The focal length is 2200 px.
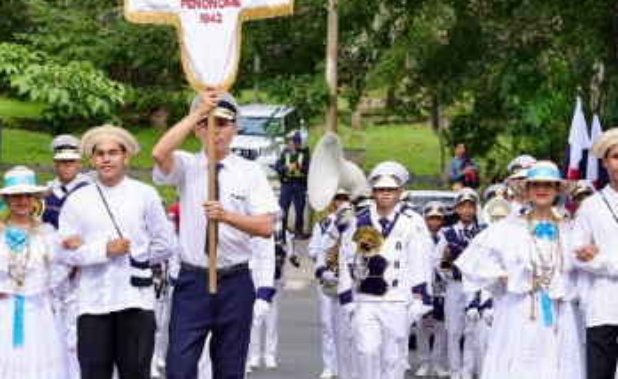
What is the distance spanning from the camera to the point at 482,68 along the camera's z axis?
39.3 m

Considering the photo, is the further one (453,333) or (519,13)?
(519,13)

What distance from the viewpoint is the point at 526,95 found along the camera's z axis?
38.4 meters

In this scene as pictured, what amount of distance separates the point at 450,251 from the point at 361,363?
4.58m

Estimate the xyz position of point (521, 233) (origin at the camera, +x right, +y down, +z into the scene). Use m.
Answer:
(1.30, 0.27, 13.41)

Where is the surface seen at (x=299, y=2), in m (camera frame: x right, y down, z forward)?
(-0.18, -3.34, 39.32)

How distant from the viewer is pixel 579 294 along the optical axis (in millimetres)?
13307

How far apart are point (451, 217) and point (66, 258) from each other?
33.8ft

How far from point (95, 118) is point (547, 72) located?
615 inches

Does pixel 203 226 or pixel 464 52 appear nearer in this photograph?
pixel 203 226

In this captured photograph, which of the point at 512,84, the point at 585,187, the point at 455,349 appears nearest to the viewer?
the point at 585,187

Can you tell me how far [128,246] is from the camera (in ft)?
42.2

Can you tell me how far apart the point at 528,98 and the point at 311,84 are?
4146 mm

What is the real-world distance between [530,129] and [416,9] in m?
4.47

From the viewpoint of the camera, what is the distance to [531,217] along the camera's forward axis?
1340cm

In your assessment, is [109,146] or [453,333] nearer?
[109,146]

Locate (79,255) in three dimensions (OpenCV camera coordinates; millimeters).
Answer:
(-1360, 388, 13051)

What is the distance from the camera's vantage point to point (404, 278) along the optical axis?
16.9 meters

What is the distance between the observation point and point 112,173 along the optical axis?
13.0m

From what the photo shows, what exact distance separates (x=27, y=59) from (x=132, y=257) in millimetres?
10712

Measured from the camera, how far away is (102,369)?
42.8 ft

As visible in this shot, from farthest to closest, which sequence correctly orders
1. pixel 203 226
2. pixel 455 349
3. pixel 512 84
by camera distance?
1. pixel 512 84
2. pixel 455 349
3. pixel 203 226

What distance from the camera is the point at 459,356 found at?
2094 centimetres
